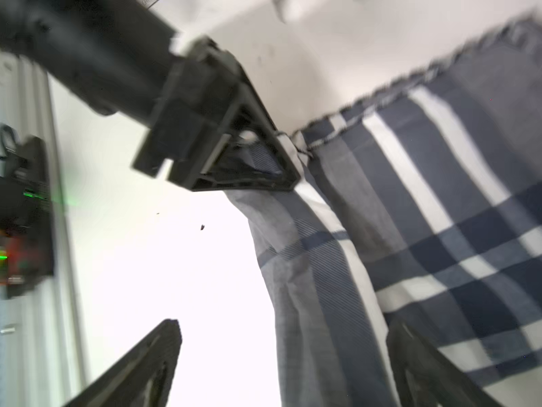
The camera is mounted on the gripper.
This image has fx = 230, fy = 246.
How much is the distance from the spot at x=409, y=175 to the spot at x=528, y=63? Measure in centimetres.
10.9 cm
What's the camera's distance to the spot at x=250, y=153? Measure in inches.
6.2 in
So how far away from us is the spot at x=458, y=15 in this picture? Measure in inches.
7.1 in
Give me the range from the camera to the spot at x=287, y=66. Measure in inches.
8.9 in
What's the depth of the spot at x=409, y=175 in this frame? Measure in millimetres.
168 mm
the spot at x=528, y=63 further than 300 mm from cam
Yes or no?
no
